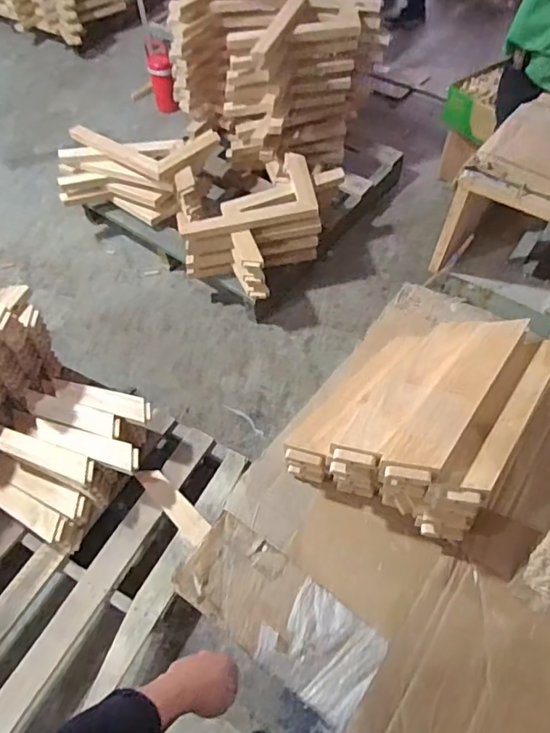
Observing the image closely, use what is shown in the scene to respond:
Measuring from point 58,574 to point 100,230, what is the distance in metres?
1.229

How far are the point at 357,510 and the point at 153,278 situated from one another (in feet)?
4.480

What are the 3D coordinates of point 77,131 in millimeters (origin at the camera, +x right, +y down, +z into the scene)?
(-636, -757, 1733)

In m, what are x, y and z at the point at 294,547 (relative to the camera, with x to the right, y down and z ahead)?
(0.028, 0.257, 0.766)

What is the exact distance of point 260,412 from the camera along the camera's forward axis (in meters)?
1.666

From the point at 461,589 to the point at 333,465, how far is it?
0.234 meters

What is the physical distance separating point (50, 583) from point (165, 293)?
0.980 m

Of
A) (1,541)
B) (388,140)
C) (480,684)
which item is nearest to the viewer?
(480,684)

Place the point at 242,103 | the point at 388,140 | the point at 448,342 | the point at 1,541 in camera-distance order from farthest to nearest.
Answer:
the point at 388,140 → the point at 242,103 → the point at 1,541 → the point at 448,342

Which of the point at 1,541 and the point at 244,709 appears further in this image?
the point at 1,541

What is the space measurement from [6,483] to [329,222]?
126.5 centimetres

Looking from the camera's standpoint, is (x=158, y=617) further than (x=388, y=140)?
No

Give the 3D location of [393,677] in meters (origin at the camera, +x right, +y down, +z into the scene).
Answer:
(0.146, 0.382, 0.660)

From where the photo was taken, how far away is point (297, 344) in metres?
1.757

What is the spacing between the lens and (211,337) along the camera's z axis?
1790 millimetres

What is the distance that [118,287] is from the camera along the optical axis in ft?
6.292

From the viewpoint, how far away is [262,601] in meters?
0.730

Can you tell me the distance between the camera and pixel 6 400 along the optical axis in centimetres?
143.9

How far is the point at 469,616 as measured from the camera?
0.697m

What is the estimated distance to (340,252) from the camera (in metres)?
1.922

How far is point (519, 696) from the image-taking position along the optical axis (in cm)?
64.8

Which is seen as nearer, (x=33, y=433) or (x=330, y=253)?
(x=33, y=433)

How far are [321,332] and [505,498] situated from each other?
1.049 meters
